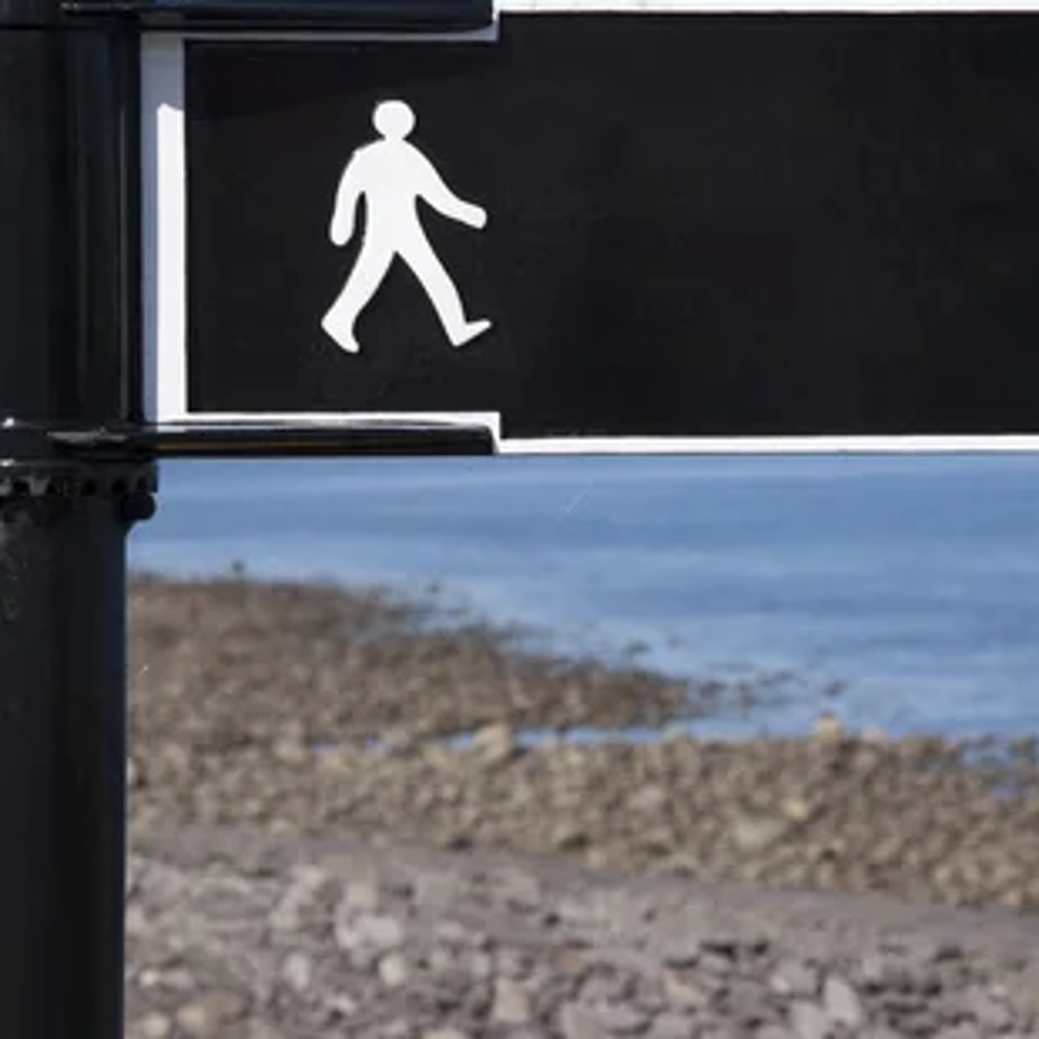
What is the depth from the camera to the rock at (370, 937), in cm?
1122.7
